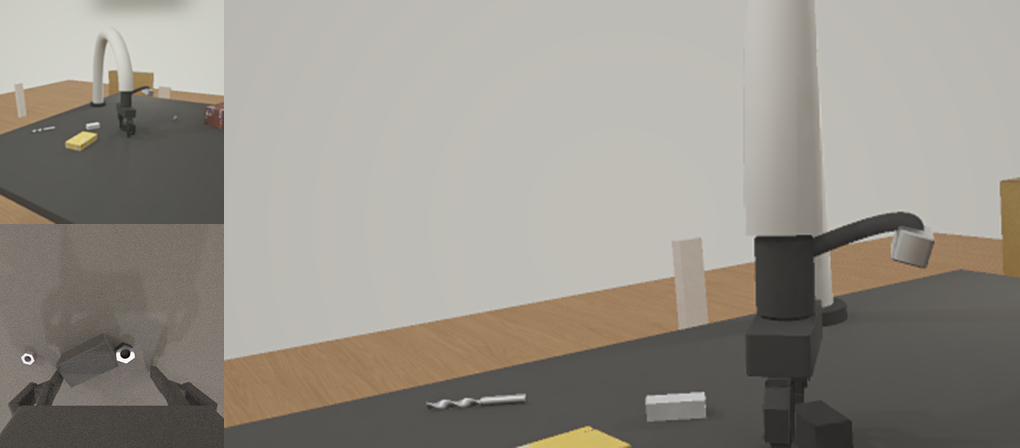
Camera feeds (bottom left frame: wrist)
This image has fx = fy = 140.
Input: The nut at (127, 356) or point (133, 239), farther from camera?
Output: The nut at (127, 356).
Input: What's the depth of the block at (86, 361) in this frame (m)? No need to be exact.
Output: 0.13 m.
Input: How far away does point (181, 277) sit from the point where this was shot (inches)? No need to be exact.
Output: 6 in.
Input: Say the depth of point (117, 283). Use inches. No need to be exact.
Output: 6 in.
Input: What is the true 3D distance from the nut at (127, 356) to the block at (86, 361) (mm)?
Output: 52 mm.
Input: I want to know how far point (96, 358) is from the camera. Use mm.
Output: 132 mm.
